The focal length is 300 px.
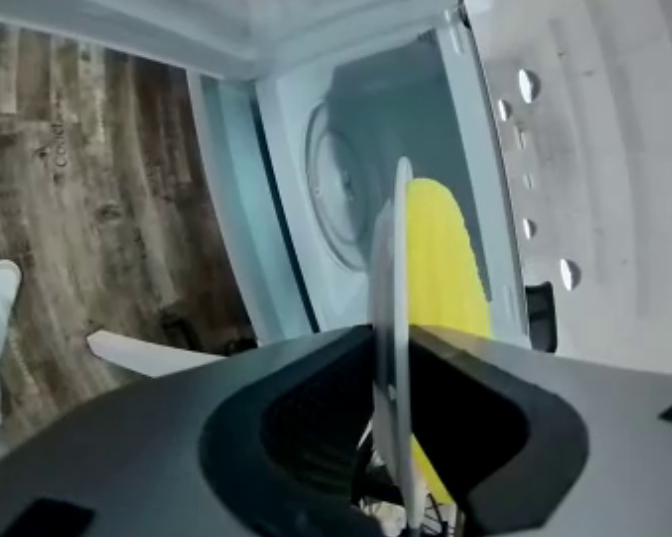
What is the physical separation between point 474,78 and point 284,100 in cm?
19.6

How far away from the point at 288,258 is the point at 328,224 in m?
0.060

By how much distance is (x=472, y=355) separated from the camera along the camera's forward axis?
8.6 centimetres

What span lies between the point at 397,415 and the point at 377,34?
0.919 ft

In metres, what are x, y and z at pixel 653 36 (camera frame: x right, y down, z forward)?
(3.409, -2.289, 1.450)

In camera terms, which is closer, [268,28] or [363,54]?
[268,28]

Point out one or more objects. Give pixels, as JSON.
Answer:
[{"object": "plate", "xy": [395, 276]}, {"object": "corn", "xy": [443, 252]}]

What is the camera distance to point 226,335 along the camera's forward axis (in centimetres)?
119.2

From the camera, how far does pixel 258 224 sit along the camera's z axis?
0.325m

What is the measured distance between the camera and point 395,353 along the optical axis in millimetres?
105

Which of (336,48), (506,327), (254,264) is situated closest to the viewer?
(336,48)

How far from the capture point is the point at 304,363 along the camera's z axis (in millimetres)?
92

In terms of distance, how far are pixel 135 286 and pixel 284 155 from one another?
2.691ft

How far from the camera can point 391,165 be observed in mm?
467

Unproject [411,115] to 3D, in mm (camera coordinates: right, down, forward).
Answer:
(117, -241, 422)

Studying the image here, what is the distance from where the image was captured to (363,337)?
0.109 m

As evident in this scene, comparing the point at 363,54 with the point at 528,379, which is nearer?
the point at 528,379

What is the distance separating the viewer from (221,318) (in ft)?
3.850
